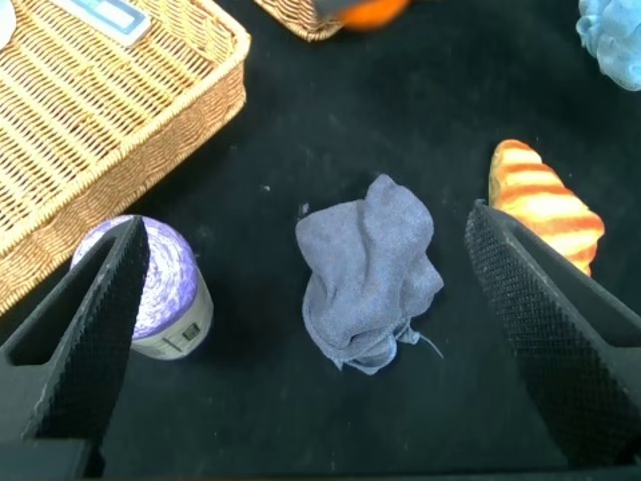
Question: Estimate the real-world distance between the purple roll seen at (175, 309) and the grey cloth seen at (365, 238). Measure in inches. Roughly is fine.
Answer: The purple roll seen at (175, 309) and the grey cloth seen at (365, 238) are 6 in apart.

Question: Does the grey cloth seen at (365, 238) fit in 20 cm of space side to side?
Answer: Yes

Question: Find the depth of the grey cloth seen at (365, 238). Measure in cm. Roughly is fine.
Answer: The grey cloth seen at (365, 238) appears at a camera distance of 29 cm.

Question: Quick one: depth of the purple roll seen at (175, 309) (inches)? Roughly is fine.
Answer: Measured from the camera, the purple roll seen at (175, 309) is 8 in away.

